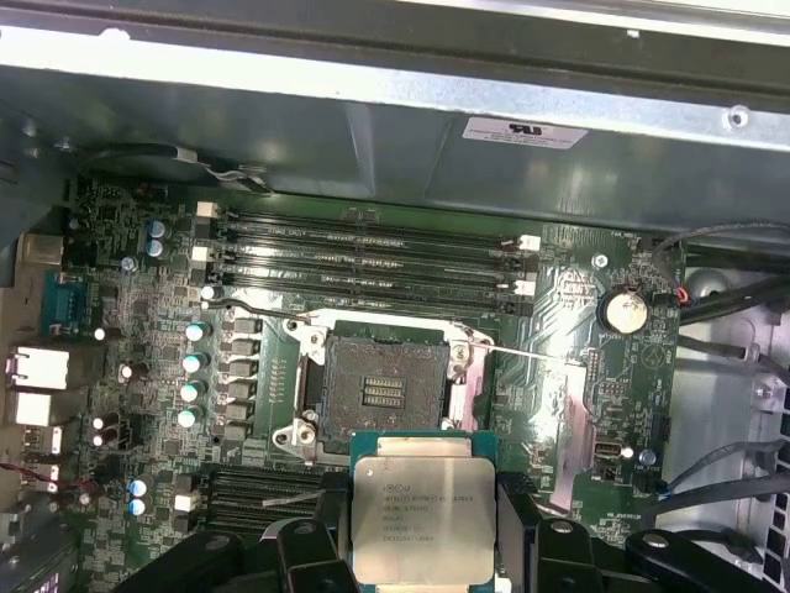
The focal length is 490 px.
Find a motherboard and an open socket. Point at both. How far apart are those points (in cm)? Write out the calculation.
Motherboard: at (561, 407), depth ≈ 24.3 cm
Open socket: at (382, 394), depth ≈ 23.9 cm
Difference in the image plane ≈ 9.0 cm
Depth difference = 24.3 - 23.9 = 0.4 cm
Straight-line distance = √(difference in the image plane² + depth difference²) = √(9.0² + 0.4²) = 9.0 cm
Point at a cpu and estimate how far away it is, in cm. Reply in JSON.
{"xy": [422, 505], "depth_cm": 14.2}
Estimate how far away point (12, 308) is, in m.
0.211
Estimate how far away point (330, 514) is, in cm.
11.9
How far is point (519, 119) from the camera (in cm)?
9.2
